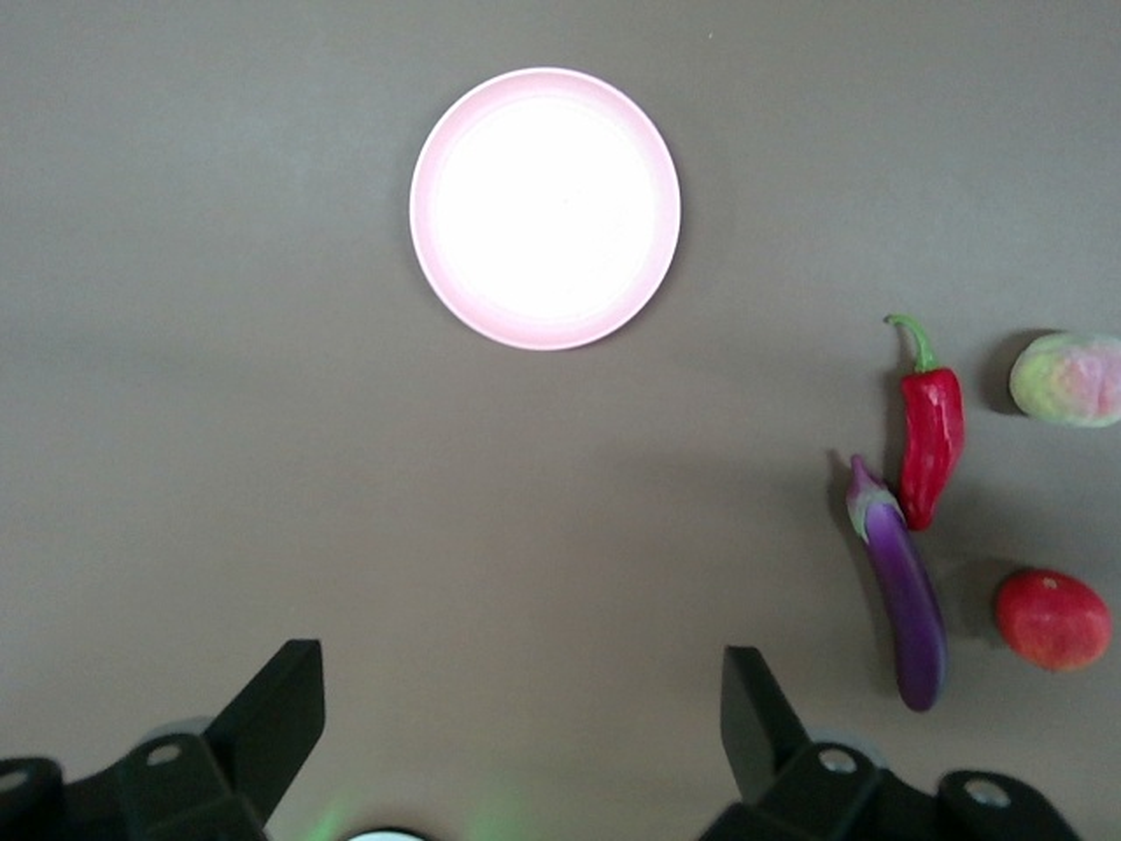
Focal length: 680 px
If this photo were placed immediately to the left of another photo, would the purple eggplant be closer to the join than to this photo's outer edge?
Yes.

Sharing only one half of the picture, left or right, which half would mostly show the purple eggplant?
Right.

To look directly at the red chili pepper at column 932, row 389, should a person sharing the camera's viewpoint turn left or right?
Right.

